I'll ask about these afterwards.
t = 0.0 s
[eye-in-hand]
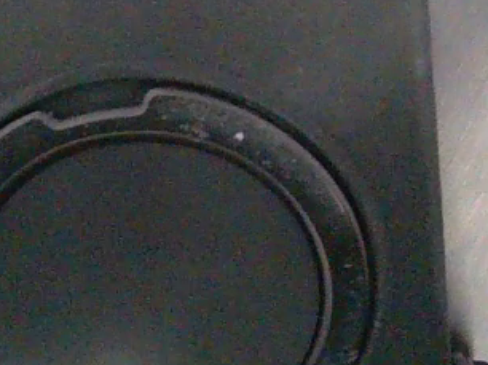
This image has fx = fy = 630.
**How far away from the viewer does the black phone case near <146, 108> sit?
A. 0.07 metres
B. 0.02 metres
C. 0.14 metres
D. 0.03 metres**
A

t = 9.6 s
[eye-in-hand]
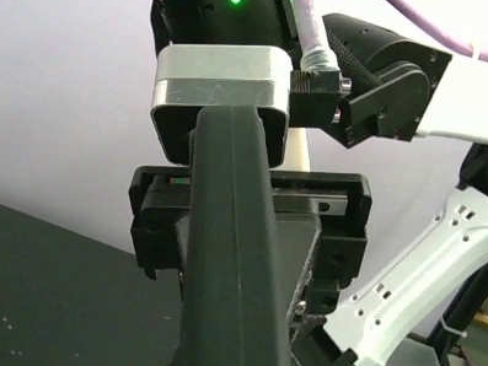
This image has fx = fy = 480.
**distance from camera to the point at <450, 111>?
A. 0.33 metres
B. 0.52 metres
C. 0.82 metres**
A

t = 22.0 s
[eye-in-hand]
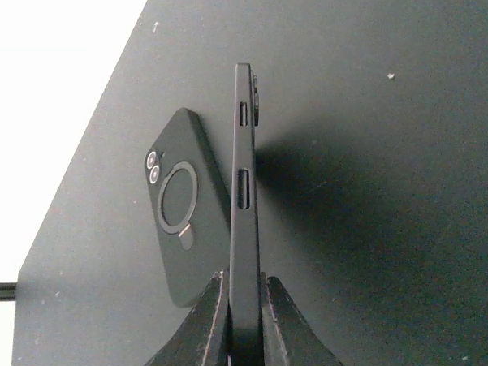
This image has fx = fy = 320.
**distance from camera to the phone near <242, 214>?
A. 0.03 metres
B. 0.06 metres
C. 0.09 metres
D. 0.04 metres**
C

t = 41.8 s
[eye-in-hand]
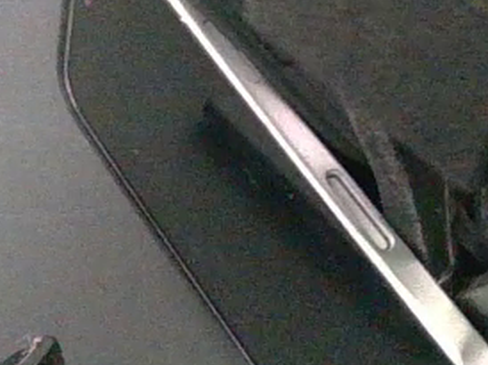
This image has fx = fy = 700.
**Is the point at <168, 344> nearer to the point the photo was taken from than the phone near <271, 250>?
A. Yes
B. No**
B

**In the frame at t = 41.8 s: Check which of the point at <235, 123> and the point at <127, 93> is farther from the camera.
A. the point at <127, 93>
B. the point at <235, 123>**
A

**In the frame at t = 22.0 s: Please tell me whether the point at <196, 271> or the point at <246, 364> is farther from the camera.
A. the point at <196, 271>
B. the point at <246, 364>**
A

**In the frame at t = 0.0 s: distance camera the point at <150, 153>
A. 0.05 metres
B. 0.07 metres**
B

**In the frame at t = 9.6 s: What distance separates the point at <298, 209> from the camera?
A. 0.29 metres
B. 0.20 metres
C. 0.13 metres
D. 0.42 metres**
B

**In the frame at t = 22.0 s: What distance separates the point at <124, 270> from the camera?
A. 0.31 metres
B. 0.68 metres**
A

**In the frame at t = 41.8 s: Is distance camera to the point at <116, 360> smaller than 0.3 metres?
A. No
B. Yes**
B

